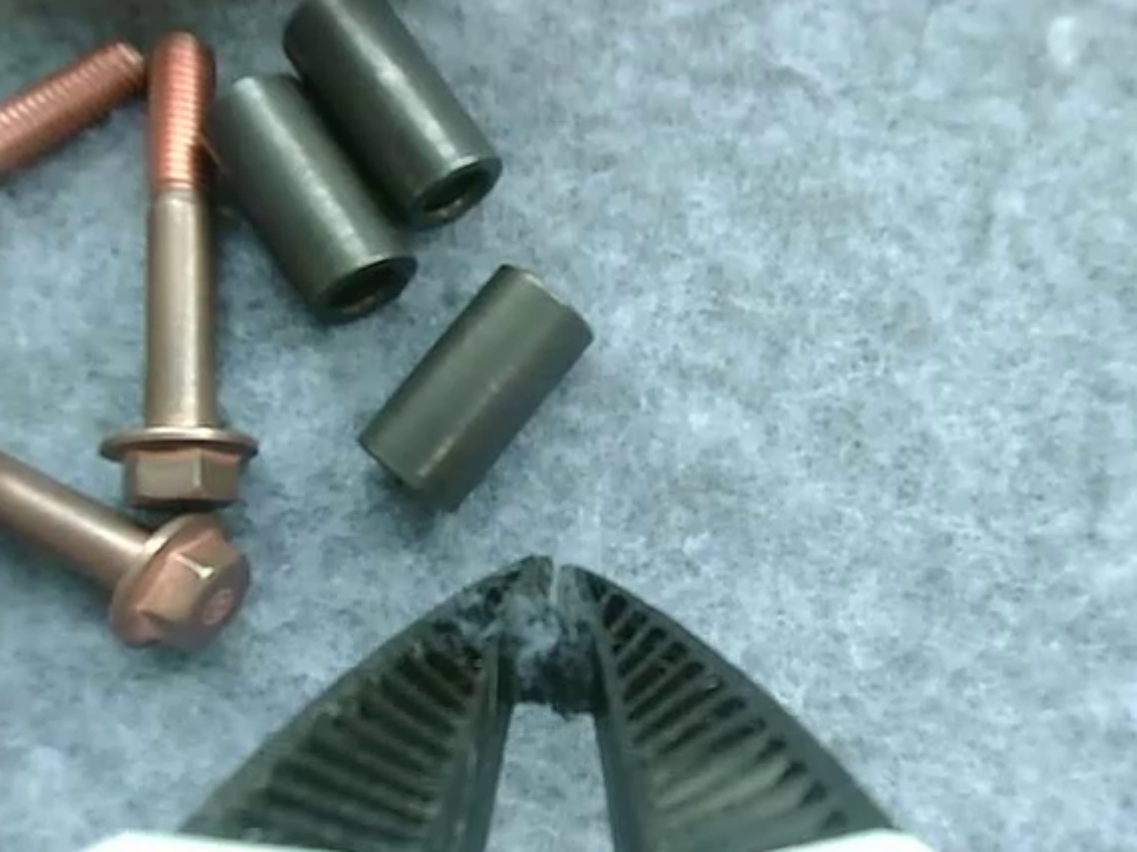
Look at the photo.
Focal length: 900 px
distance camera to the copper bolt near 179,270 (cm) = 13
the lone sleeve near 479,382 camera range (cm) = 12
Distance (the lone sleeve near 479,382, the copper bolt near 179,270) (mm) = 49
